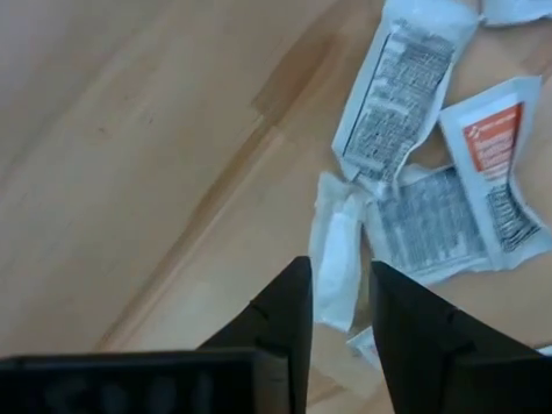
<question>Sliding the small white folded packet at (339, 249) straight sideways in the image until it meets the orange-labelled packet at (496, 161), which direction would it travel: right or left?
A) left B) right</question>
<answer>B) right</answer>
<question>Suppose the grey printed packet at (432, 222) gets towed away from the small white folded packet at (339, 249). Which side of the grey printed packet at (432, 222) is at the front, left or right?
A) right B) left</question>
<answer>A) right</answer>
